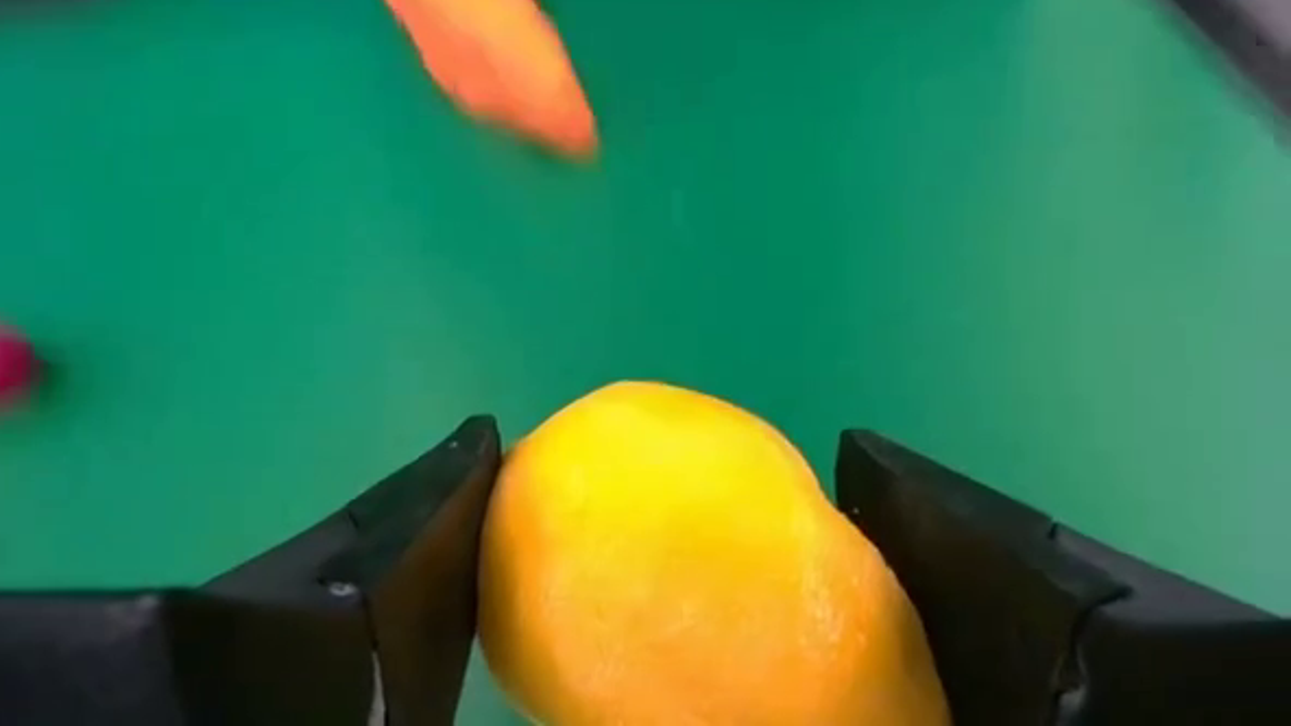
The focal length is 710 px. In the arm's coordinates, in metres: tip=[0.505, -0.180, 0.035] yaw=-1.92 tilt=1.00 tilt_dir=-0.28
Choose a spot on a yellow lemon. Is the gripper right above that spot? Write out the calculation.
Yellow lemon: pixel (692, 563)
Where the gripper would land: (664, 463)
Error right in the picture: about 0.002 m
Error up in the picture: about -0.024 m
Picture right, in the arm's axes = (cos(yaw), sin(yaw)) = (cos(-1.92), sin(-1.92)) = (-0.342, -0.940)
Picture up, in the arm's axes = (-sin(yaw), cos(yaw)) = (0.940, -0.342)
Move = error right * picture right + error up * picture up = 0.002 * (-0.342, -0.940) + (-0.024) * (0.940, -0.342) = (-0.023, 0.006) m
Goal = tip + move = (0.505, -0.180) + (-0.023, 0.006) = (0.482, -0.174) m
Length of the move = sqrt((-0.023)^2 + 0.006^2) = 0.024 m
Lined up (within 0.02 m)? 0.024 >= 0.02, so no
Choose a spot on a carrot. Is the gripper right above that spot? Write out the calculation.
Carrot: pixel (480, 40)
Where the gripper would land: (664, 463)
Error right in the picture: about -0.045 m
Error up in the picture: about 0.137 m
Picture right, in the arm's axes = (cos(yaw), sin(yaw)) = (cos(-1.92), sin(-1.92)) = (-0.342, -0.940)
Picture up, in the arm's axes = (-sin(yaw), cos(yaw)) = (0.940, -0.342)
Move = error right * picture right + error up * picture up = -0.045 * (-0.342, -0.940) + 0.137 * (0.940, -0.342) = (0.144, -0.005) m
Goal = tip + move = (0.505, -0.180) + (0.144, -0.005) = (0.649, -0.185) m
Length of the move = sqrt(0.144^2 + (-0.005)^2) = 0.144 m
Lined up (within 0.02 m)? 0.144 >= 0.02, so no
